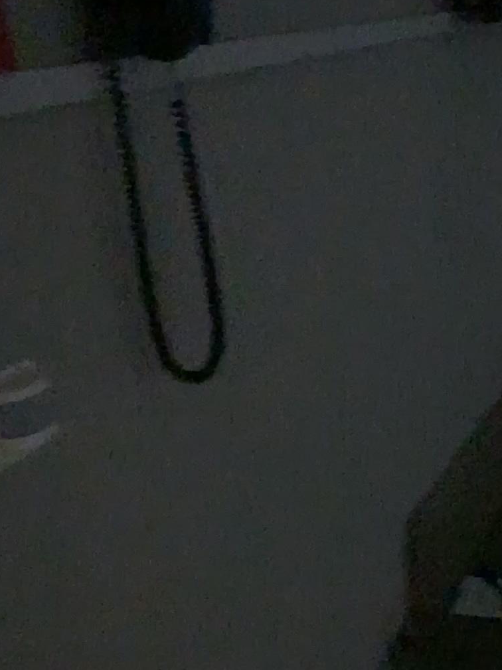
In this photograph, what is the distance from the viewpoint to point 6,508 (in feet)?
3.09

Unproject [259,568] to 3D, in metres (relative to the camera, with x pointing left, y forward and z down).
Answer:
(-0.01, 1.41, 0.31)

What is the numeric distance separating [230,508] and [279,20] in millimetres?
667

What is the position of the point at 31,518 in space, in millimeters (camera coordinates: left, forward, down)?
(196, 951, 164)

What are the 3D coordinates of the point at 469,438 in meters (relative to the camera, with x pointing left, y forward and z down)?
(-0.47, 2.26, 0.22)

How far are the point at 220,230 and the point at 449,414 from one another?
102 cm

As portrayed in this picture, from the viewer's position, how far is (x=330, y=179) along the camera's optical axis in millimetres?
1610

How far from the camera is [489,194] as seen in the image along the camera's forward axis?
96.2 inches

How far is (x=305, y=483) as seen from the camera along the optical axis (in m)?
1.53

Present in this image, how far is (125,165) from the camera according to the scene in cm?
103

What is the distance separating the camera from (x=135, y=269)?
109 centimetres

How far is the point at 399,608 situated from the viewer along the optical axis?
1832 mm

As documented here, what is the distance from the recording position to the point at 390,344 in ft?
6.04

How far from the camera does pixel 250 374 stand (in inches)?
53.3
